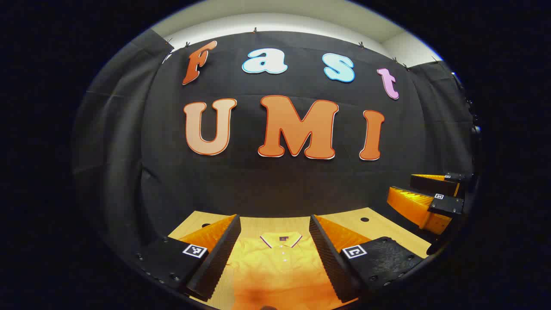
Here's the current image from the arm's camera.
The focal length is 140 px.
Range to the spot at pixel 208,190, in centimeters? Just the number. 66
The spot at pixel 287,68 — depth, in centimeters? Just the number. 59
What's the length of the vector from the spot at pixel 236,138 to the spot at pixel 287,68, in centimeters? Just the number. 51
Range to the spot at pixel 177,180, in centimeters? Just the number. 63
Depth reading at the spot at pixel 354,182, in centimeters? Just the number. 68
What's the length of the vector from the spot at pixel 354,182 to the spot at pixel 177,180, in centimeters? Just the number. 101
